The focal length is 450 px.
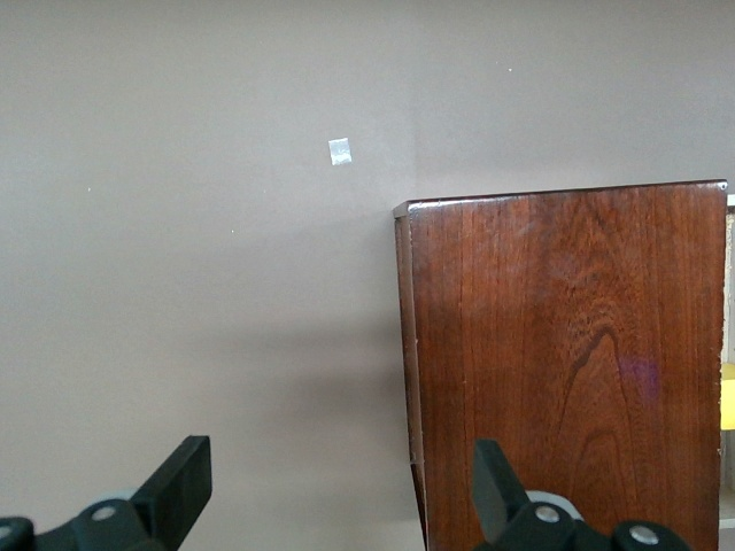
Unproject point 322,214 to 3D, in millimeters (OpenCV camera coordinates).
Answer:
(-60, -82, 550)

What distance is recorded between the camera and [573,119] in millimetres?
539

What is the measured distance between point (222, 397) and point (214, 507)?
0.156 m

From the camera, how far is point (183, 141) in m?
0.536

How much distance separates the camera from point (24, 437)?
1.905 feet

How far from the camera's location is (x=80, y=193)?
1.778 feet

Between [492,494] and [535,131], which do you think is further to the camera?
[535,131]

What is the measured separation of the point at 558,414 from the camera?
0.372 metres

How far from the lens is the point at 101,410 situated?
57.8 centimetres

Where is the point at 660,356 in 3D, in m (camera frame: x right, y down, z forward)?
(0.241, 0.063, 0.367)

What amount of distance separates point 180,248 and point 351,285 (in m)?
0.218

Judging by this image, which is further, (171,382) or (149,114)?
(171,382)

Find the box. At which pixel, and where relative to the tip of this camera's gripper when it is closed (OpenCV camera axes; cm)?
(563,357), offset (16.9, 0.1, 20.2)

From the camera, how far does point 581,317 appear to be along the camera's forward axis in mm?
362

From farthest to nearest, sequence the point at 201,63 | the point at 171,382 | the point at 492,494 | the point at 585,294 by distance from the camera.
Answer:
the point at 171,382 → the point at 201,63 → the point at 585,294 → the point at 492,494

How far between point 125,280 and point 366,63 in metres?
0.400

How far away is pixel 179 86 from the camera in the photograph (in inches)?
20.78

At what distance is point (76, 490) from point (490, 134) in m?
0.711
